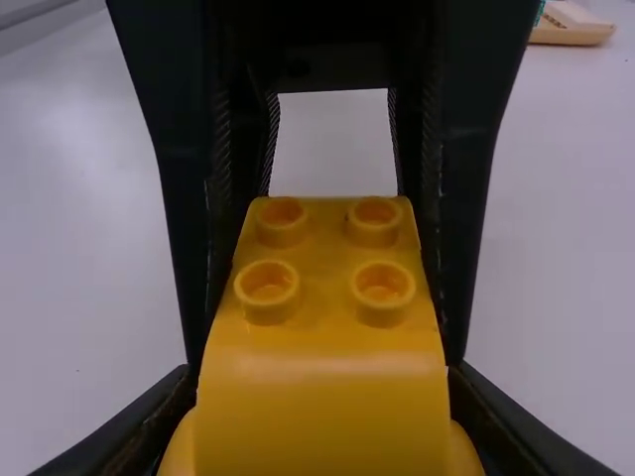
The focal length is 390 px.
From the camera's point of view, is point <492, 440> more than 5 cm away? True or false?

True.

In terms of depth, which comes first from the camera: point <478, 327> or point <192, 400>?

Point <192, 400>.

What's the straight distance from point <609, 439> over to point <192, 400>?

10.7 cm.

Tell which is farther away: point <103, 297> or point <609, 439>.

Point <103, 297>.

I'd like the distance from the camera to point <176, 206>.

5.9 cm.

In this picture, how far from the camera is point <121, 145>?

21.2 cm.

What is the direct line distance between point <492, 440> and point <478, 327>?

6.4 cm.

